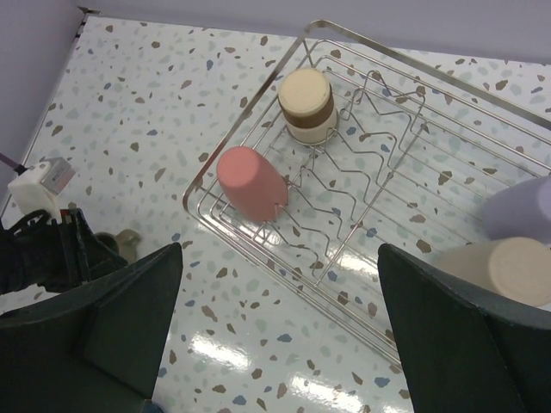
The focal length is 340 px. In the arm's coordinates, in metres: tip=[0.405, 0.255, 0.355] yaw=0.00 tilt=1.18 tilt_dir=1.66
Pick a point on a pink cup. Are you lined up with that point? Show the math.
Pink cup: pixel (255, 188)
Where the gripper would land if it went straight down: (329, 294)
Offset right in the image ~ -0.072 m
Offset up in the image ~ 0.111 m
Image right, in the arm's axes = (cos(yaw), sin(yaw)) = (cos(0.00), sin(0.00)) = (1.000, 0.000)
Image up, in the arm's axes = (-sin(yaw), cos(yaw)) = (0.000, 1.000)
Move = offset right * image right + offset up * image up = -0.072 * (1.000, 0.000) + 0.111 * (0.000, 1.000) = (-0.072, 0.111) m
Goal = tip + move = (0.405, 0.255) + (-0.072, 0.111) = (0.333, 0.366) m
Length of the move = sqrt((-0.072)**2 + 0.111**2) = 0.132 m
Lined up (within 0.02 m)? 0.132 >= 0.02, so no
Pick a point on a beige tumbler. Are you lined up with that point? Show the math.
Beige tumbler: pixel (510, 267)
Where the gripper would land if it went straight down: (329, 294)
Offset right in the image ~ 0.167 m
Offset up in the image ~ 0.013 m
Image right, in the arm's axes = (cos(yaw), sin(yaw)) = (cos(0.00), sin(0.00)) = (1.000, 0.000)
Image up, in the arm's axes = (-sin(yaw), cos(yaw)) = (0.000, 1.000)
Move = offset right * image right + offset up * image up = 0.167 * (1.000, 0.000) + 0.013 * (0.000, 1.000) = (0.167, 0.013) m
Goal = tip + move = (0.405, 0.255) + (0.167, 0.013) = (0.572, 0.268) m
Length of the move = sqrt(0.167**2 + 0.013**2) = 0.168 m
Lined up (within 0.02 m)? 0.168 >= 0.02, so no
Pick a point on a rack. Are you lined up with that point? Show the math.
Rack: pixel (424, 145)
Where the gripper would land if it went straight down: (329, 294)
Offset right in the image ~ 0.144 m
Offset up in the image ~ 0.207 m
Image right, in the arm's axes = (cos(yaw), sin(yaw)) = (cos(0.00), sin(0.00)) = (1.000, 0.000)
Image up, in the arm's axes = (-sin(yaw), cos(yaw)) = (0.000, 1.000)
Move = offset right * image right + offset up * image up = 0.144 * (1.000, 0.000) + 0.207 * (0.000, 1.000) = (0.144, 0.207) m
Goal = tip + move = (0.405, 0.255) + (0.144, 0.207) = (0.549, 0.462) m
Length of the move = sqrt(0.144**2 + 0.207**2) = 0.252 m
Lined up (within 0.02 m)? 0.252 >= 0.02, so no
